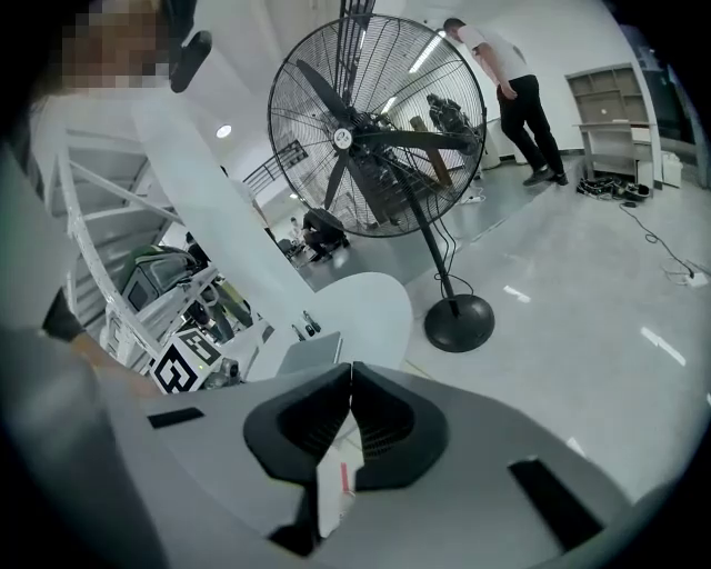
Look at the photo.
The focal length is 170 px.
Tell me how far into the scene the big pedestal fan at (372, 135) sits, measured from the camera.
around 0.408 m
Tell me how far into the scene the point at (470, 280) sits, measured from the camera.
around 1.066 m
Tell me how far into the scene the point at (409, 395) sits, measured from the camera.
around 0.065 m
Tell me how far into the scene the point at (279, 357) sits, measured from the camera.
around 0.399 m
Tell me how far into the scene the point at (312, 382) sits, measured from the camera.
around 0.075 m
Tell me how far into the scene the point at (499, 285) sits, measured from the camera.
around 0.913 m
